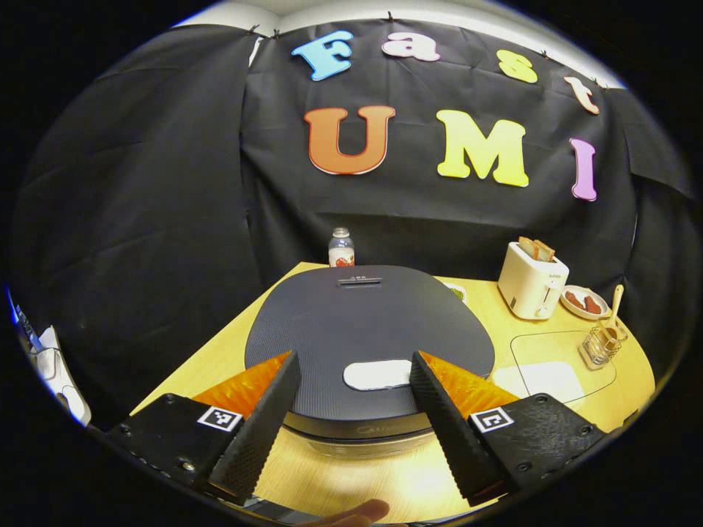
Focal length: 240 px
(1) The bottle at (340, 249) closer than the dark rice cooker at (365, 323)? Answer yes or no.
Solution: no
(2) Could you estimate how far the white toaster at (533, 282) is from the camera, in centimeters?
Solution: approx. 41.5 centimeters
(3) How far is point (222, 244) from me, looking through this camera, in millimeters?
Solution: approx. 797 millimeters
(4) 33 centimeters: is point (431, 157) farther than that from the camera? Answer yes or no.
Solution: yes
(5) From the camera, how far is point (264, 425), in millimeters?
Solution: approx. 71 millimeters
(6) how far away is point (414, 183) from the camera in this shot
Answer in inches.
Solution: approx. 28.3 inches
